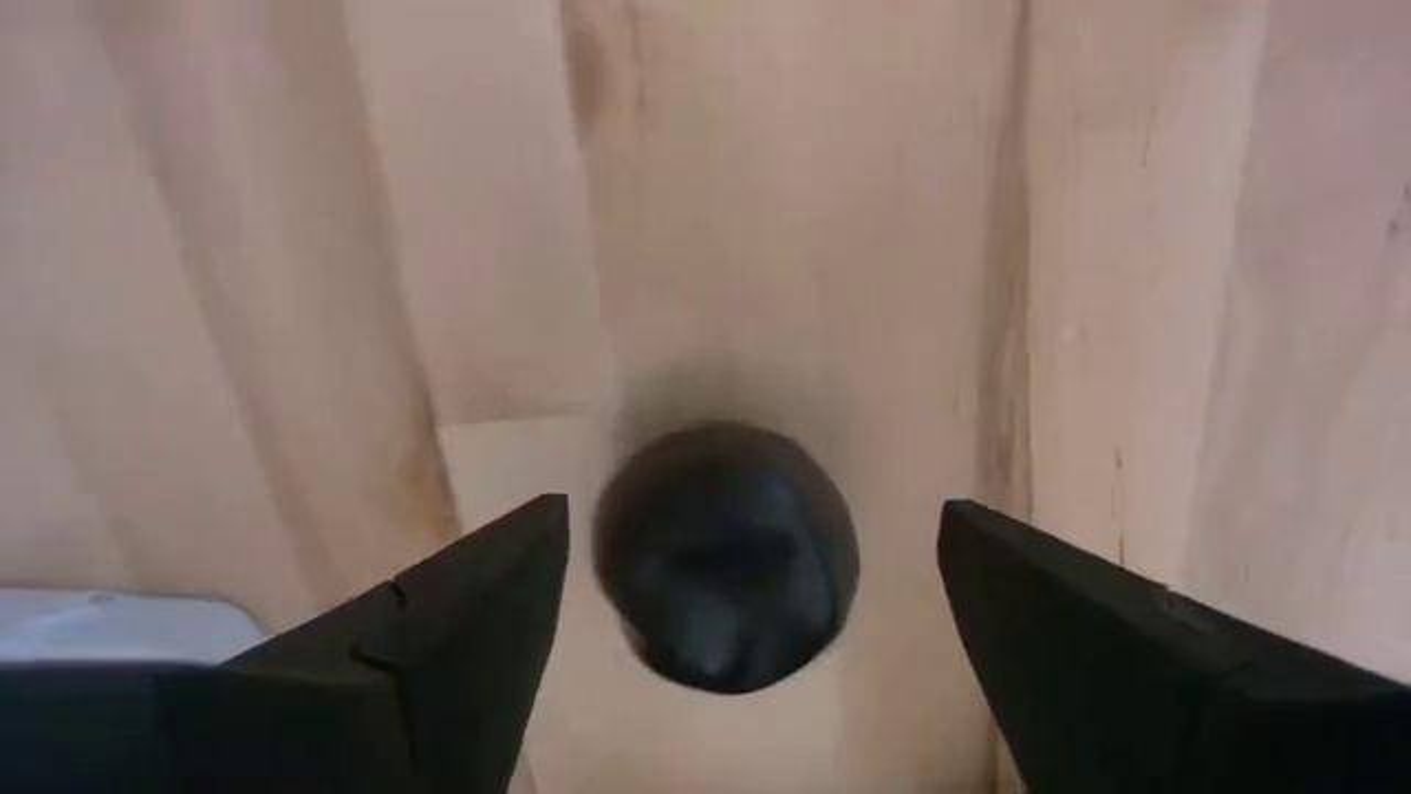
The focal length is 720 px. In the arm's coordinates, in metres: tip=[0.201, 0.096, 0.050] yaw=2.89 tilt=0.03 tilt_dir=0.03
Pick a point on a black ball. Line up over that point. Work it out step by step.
Black ball: pixel (724, 554)
Spot straight below the gripper: (753, 386)
Gap right in the image ~ -0.006 m
Gap up in the image ~ -0.019 m
Image right, in the arm's axes = (cos(yaw), sin(yaw)) = (cos(2.89), sin(2.89)) = (-0.969, 0.249)
Image up, in the arm's axes = (-sin(yaw), cos(yaw)) = (-0.249, -0.969)
Move = gap right * image right + gap up * image up = -0.006 * (-0.969, 0.249) + (-0.019) * (-0.249, -0.969) = (0.011, 0.017) m
Target = tip + move = (0.201, 0.096) + (0.011, 0.017) = (0.212, 0.113) m
Length of the move = sqrt(0.011**2 + 0.017**2) = 0.02025 m
Lined up before the move (within 0.02 m)? 0.02025 >= 0.02, so no
